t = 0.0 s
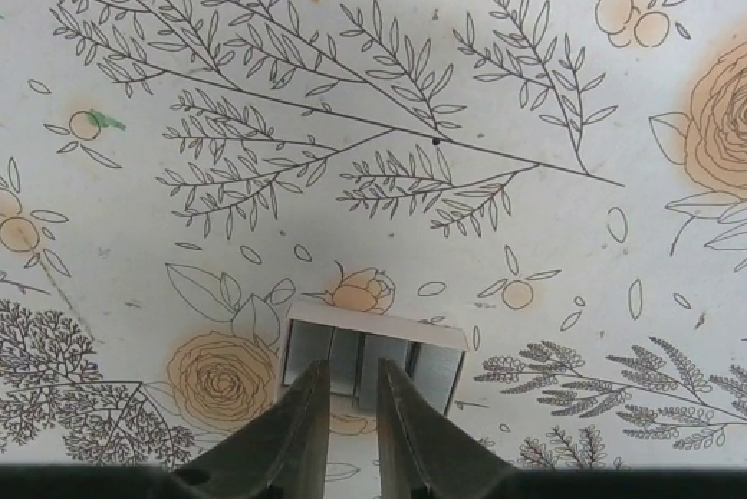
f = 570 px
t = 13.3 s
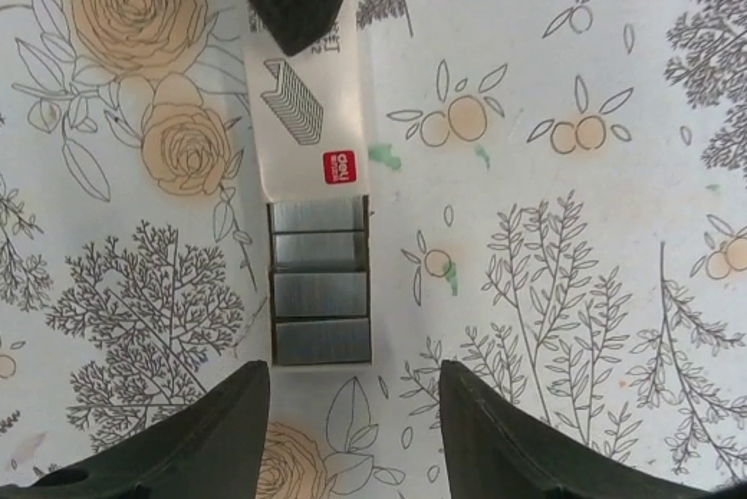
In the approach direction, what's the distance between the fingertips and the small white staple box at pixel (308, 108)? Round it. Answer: 5 cm
